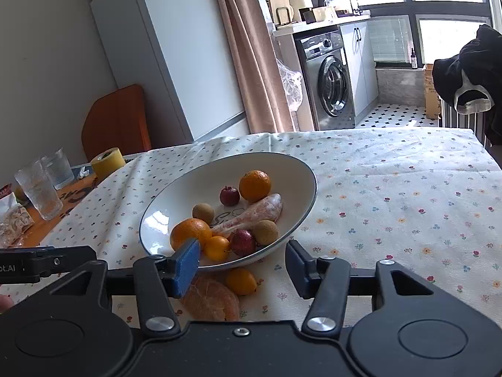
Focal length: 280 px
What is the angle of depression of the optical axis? ~31°
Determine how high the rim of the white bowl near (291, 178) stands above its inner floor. ~3.4 cm
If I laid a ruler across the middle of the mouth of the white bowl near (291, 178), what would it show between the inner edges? ~19.4 cm
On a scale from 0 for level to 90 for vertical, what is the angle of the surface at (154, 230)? ~43°
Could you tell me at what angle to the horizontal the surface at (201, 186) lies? ~39°
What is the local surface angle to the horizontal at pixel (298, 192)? ~36°
